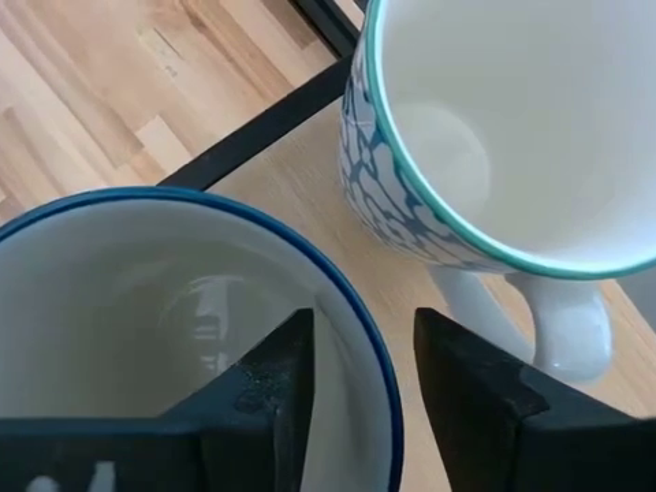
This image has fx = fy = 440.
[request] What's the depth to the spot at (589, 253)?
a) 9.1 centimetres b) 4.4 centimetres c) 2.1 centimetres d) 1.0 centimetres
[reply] a
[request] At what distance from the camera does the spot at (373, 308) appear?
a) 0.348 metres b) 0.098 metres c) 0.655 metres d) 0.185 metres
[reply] d
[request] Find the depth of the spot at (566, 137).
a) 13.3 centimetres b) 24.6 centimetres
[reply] a
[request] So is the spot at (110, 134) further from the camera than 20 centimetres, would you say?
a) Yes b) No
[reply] a
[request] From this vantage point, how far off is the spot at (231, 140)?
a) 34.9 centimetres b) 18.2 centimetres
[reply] b
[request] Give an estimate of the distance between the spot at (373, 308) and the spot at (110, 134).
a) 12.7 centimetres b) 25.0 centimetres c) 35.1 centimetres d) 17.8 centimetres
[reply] b
